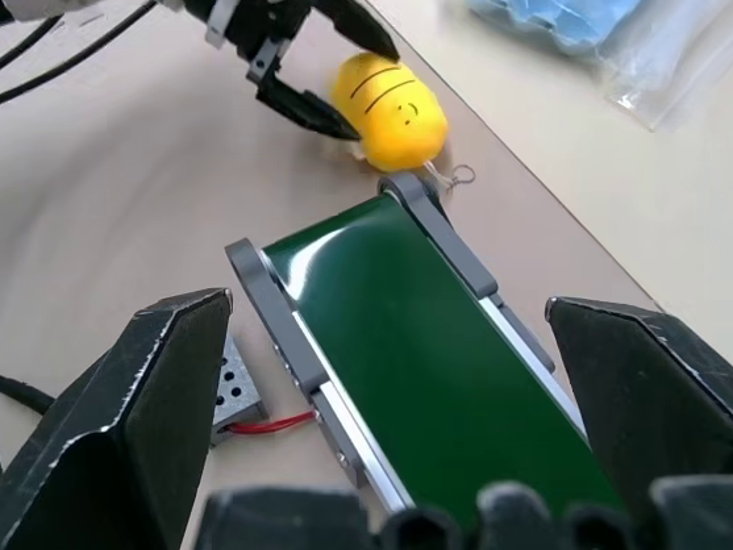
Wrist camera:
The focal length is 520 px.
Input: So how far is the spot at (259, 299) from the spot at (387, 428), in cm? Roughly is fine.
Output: 8
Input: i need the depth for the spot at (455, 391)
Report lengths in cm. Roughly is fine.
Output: 23
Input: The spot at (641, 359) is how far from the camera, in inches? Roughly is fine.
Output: 3
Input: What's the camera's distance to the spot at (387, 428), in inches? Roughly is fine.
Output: 9
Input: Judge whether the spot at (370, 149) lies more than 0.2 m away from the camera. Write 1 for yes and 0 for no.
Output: 1
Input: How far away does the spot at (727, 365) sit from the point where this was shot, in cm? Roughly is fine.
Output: 7
